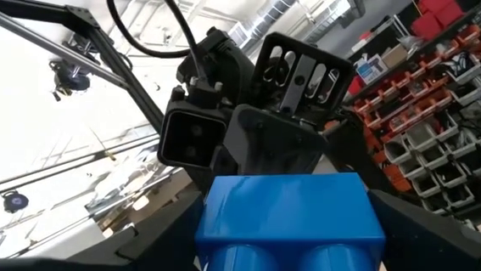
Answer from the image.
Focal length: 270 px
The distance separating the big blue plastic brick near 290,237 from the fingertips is 0.023 m.
